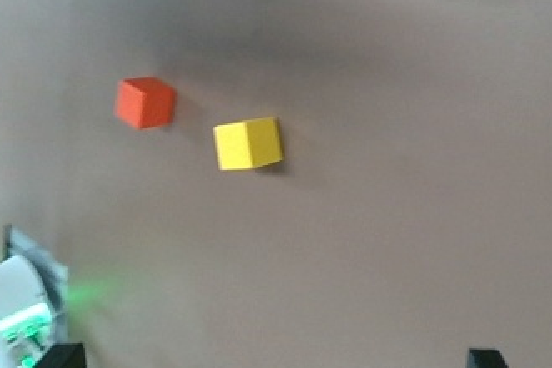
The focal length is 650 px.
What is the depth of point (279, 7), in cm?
69.9
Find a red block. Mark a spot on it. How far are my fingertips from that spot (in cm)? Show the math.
Where the fingertips would meet: pixel (283, 364), depth ≈ 16.4 cm
Red block: pixel (145, 97), depth ≈ 79.9 cm
Ahead = object depth - fingertip depth = 79.9 - 16.4 = 63.5 cm
Right of the fingertips ≈ -21.2 cm
Down from the fingertips ≈ -10.0 cm
Straight-line distance = √(ahead² + right² + down²) = √(63.5² + (-21.2)² + (-10.0)²) = 67.7 cm
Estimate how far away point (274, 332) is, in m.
0.78
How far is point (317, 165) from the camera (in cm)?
70.0
